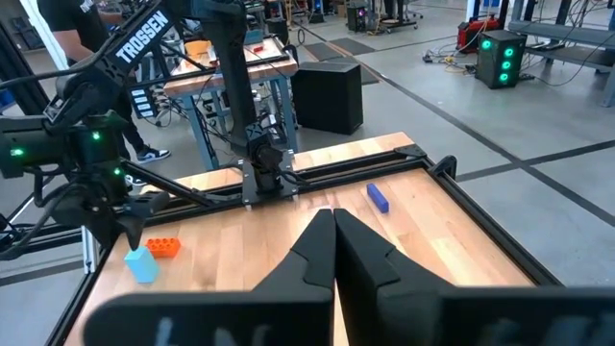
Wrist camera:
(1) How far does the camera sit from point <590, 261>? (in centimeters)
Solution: 136.8 centimeters
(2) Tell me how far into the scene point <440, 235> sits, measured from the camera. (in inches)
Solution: 21.6 inches
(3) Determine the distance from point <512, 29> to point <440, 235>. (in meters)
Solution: 3.719 meters
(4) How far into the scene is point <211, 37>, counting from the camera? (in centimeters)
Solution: 53.7 centimeters
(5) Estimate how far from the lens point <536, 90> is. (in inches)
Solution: 118.7 inches
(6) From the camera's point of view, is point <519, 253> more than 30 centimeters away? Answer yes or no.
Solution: Yes
